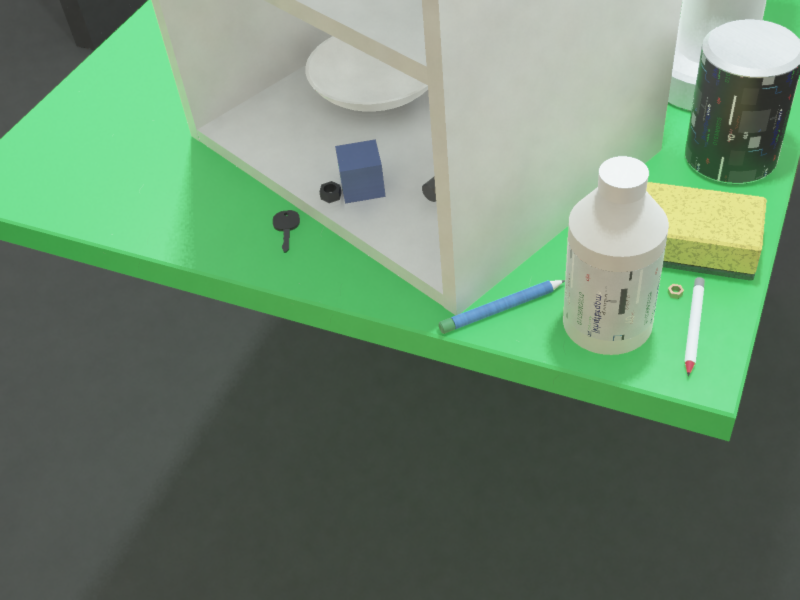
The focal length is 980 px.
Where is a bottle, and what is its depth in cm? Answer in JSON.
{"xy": [614, 261], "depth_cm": 62.1}
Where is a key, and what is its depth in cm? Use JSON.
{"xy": [286, 225], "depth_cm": 80.3}
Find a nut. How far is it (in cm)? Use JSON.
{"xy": [332, 189], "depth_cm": 80.8}
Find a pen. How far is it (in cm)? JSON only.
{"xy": [498, 306], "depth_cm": 71.6}
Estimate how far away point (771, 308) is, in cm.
150.2
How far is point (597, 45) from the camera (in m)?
0.676
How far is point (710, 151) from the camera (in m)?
0.780
